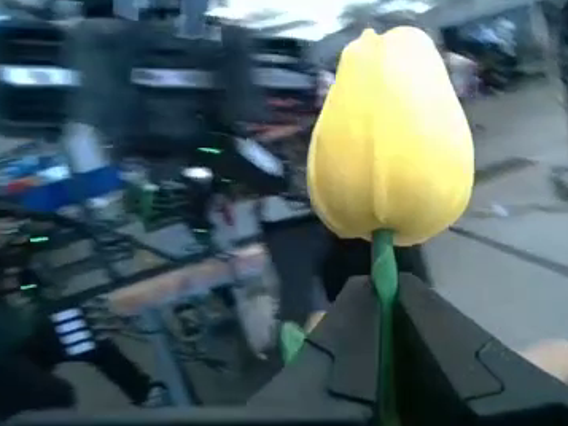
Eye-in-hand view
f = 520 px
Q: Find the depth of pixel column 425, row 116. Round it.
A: About 0.1 metres.
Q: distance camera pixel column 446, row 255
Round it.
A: 3.5 metres from the camera.
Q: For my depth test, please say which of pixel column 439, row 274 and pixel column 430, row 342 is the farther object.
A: pixel column 439, row 274
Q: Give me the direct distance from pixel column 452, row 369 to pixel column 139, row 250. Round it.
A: About 2.1 metres.
